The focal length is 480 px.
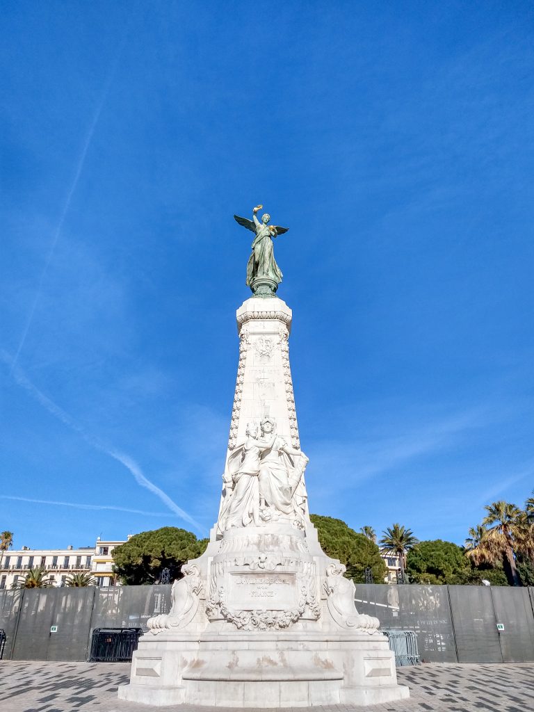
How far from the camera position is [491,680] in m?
11.3

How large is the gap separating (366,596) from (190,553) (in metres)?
25.3

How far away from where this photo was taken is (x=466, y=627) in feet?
53.4

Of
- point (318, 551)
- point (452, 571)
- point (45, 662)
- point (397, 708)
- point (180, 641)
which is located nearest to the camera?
point (397, 708)

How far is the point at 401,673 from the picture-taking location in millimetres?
12758

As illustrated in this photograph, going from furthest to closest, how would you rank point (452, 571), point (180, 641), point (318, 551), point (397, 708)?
1. point (452, 571)
2. point (318, 551)
3. point (180, 641)
4. point (397, 708)

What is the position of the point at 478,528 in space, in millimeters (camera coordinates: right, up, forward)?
(15632, -12757, 35156)

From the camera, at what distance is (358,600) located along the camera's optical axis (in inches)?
646

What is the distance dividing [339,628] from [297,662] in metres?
1.47

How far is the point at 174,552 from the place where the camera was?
3838 centimetres

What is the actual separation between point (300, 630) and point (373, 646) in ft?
4.90

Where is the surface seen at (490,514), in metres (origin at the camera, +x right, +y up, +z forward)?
(15.15, -10.72, 32.28)

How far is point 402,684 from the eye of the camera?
10523 mm

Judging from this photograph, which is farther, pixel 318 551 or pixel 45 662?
pixel 45 662

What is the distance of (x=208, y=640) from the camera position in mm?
9219

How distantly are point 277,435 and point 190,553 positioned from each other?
102 ft

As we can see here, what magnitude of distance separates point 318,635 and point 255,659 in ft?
4.63

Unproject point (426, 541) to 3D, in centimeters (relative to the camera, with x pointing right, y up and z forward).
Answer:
(1556, -1814, 4644)

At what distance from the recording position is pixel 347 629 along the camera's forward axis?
381 inches

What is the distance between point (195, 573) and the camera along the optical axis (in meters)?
10.5

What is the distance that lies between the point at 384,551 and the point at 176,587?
41.7 meters

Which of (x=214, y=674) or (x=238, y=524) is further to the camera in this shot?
(x=238, y=524)

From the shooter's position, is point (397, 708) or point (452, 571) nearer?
point (397, 708)
